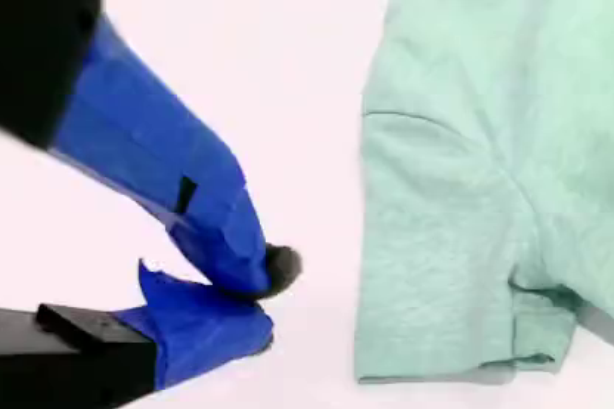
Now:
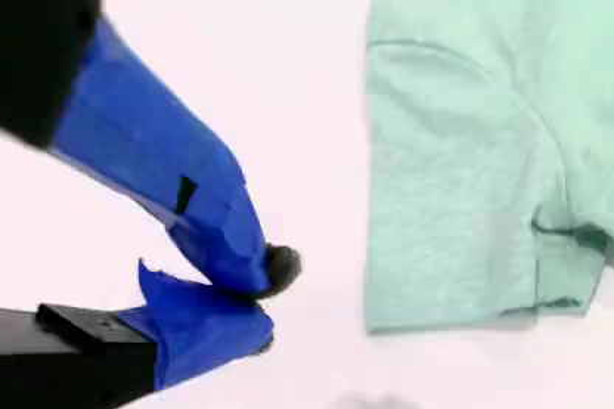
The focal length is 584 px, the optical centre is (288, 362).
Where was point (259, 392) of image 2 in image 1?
[253, 404]
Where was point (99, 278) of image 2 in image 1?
[109, 292]
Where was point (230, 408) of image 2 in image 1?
out of view
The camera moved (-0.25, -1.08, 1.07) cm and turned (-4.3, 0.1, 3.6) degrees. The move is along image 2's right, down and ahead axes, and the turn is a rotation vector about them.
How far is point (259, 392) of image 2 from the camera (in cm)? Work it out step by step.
In image 1: (253, 404)
Lens distortion: small
Corrected for the turn = (253, 404) rotated by (4.3, -0.1, -3.6) degrees = (253, 362)
Parallax in y = 362 - 392 = -30 px
Pixels from centre = 362 - 362 = 0 px
Depth = (focal length · move down - pixels from centre · move ahead) / parallax = (584 · (-1.08) - 0 · 1.07) / (-30) = (-630.72 - 0) / (-30) = -630.72 / (-30) = 21.0 cm
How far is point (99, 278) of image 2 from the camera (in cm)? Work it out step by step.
In image 1: (109, 292)
Lens distortion: small
Corrected for the turn = (109, 292) rotated by (4.3, -0.1, -3.6) degrees = (100, 259)
Parallax in y = 259 - 278 = -19 px
Pixels from centre = 259 - 362 = -103 px
Depth = (focal length · move down - pixels from centre · move ahead) / parallax = (584 · (-1.08) - (-103) · 1.07) / (-19) = (-630.72 - (-110.21)) / (-19) = -520.51 / (-19) = 27.4 cm
